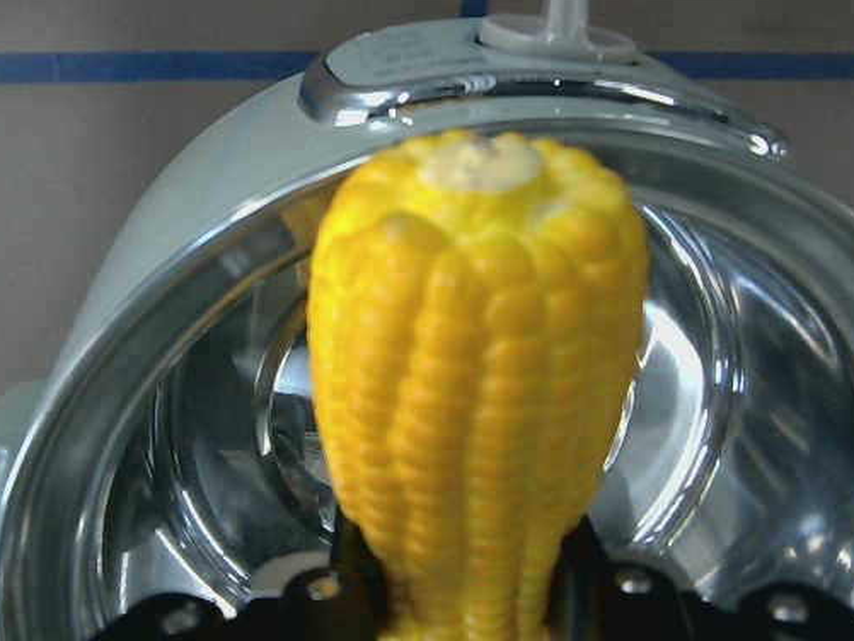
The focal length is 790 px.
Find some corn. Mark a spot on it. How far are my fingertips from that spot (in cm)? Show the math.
Where the fingertips would meet: at (452, 517), depth ~ 16.0 cm
Corn: at (476, 295), depth ~ 9.8 cm
Ahead = object depth - fingertip depth = 9.8 - 16.0 = -6.2 cm
Right of the fingertips ~ -0.2 cm
Down from the fingertips ~ -5.0 cm
Distance = sqrt(ahead**2 + right**2 + down**2) = sqrt((-6.2)**2 + (-0.2)**2 + (-5.0)**2) = 8.0 cm
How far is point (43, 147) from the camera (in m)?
0.273
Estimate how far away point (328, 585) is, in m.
0.112
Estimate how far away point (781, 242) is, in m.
0.174
